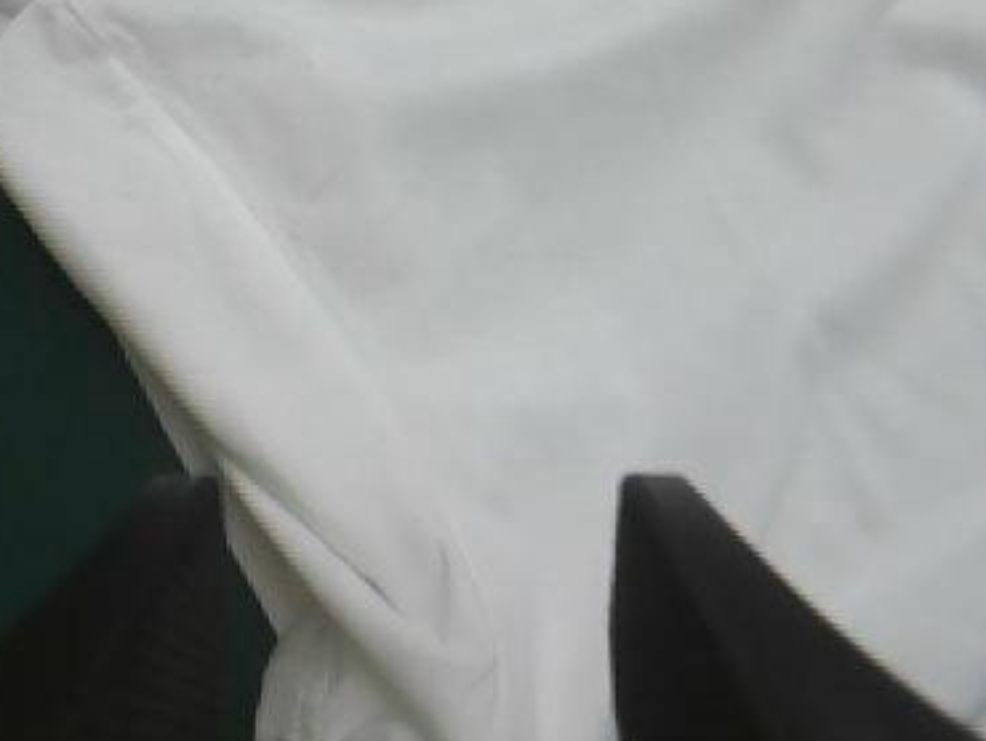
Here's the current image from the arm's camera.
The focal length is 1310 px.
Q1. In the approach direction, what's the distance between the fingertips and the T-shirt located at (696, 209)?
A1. 21.9 cm

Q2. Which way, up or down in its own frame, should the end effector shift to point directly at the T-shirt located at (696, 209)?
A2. down

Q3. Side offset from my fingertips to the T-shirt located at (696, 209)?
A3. right 7.3 cm

